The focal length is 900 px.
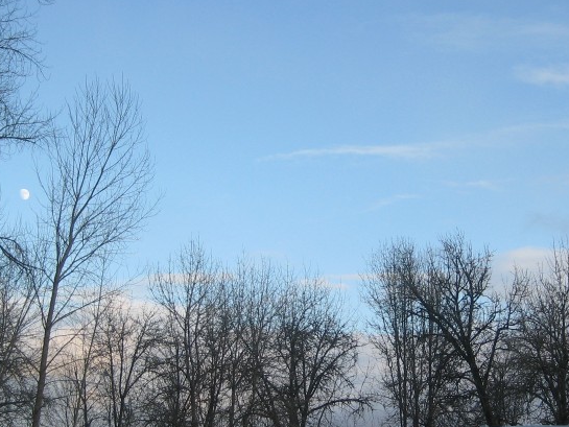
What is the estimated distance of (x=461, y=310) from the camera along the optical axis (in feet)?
132

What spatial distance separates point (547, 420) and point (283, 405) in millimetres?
11676

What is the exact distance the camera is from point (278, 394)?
124 feet

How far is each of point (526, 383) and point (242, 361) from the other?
1223cm

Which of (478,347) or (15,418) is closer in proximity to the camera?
(15,418)

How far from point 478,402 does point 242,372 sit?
1045 centimetres

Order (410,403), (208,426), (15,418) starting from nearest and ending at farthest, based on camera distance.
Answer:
(15,418), (208,426), (410,403)

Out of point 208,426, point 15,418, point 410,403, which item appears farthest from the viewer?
point 410,403

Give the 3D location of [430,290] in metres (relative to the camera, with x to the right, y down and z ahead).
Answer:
(6.83, 3.61, 41.56)

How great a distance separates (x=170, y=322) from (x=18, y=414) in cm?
1410

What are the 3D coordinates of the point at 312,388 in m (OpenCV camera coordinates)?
(1.24, 7.74, 39.18)

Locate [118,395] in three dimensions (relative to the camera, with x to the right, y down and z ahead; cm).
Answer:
(-746, 819, 4035)

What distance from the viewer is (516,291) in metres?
40.9

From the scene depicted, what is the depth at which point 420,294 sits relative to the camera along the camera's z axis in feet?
136

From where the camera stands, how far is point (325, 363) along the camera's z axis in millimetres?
40032

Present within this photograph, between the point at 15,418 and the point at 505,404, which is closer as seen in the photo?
the point at 15,418

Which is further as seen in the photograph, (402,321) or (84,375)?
(402,321)

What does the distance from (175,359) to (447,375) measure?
1191 centimetres

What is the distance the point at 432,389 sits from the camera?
4133 cm

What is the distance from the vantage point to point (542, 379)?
3845 cm

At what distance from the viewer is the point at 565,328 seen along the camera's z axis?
131 feet

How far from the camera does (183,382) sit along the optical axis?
3718cm

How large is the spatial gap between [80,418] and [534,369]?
19.2 m
